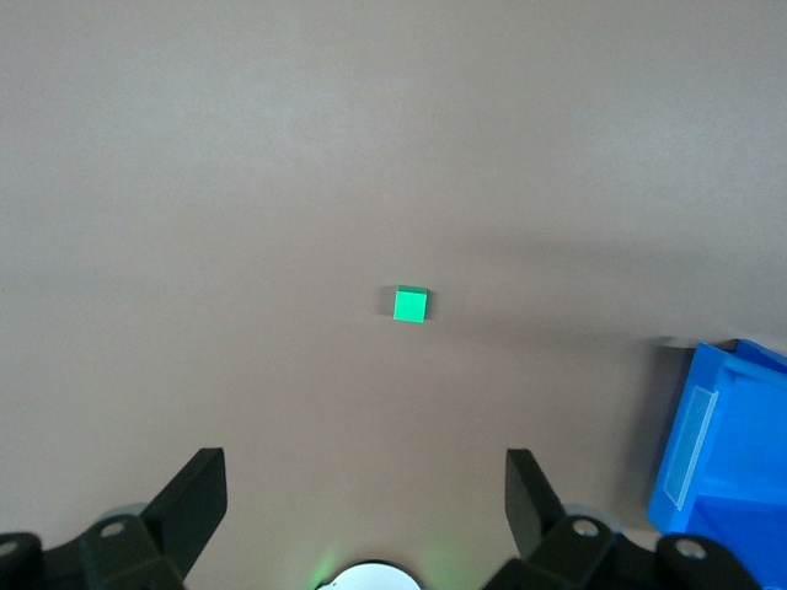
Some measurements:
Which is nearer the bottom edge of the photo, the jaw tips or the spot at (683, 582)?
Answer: The spot at (683, 582).
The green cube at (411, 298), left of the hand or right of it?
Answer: Right.
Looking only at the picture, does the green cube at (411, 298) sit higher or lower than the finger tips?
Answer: Higher.
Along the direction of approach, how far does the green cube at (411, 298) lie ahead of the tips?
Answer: 15.6 inches.
